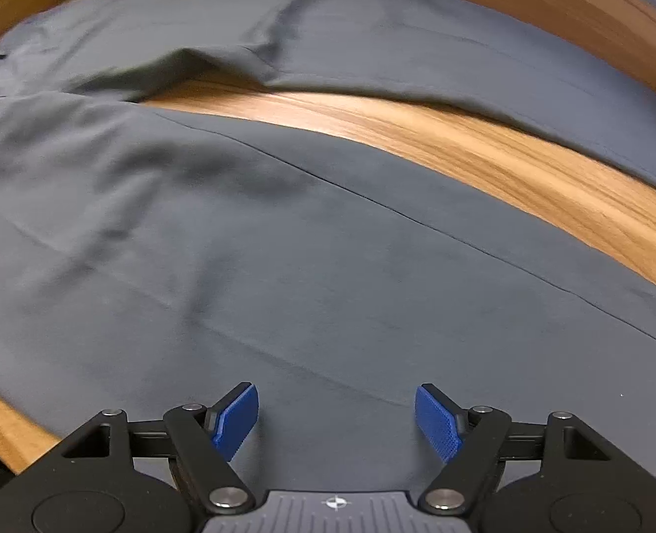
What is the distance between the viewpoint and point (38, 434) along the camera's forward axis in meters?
0.153

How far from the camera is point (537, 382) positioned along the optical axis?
16.7cm

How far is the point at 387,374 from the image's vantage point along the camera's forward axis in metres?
0.170

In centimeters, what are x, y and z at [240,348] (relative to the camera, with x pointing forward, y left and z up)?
(17.5, 4.3, -3.9)

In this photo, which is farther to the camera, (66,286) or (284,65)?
(284,65)

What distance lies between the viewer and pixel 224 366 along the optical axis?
0.171 meters

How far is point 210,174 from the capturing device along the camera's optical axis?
0.214 m

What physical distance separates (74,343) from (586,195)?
13.88 inches

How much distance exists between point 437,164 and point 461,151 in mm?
24

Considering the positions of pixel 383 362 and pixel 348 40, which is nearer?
pixel 383 362

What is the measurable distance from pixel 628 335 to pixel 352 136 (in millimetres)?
223

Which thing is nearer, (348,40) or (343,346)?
(343,346)

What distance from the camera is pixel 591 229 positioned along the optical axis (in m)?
0.211

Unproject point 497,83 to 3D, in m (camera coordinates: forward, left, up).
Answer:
(0.262, -0.140, 0.157)

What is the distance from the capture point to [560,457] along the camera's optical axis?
5.8 cm

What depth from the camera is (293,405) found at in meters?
0.164

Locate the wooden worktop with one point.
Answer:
(495, 144)

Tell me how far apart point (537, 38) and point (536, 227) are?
0.270m
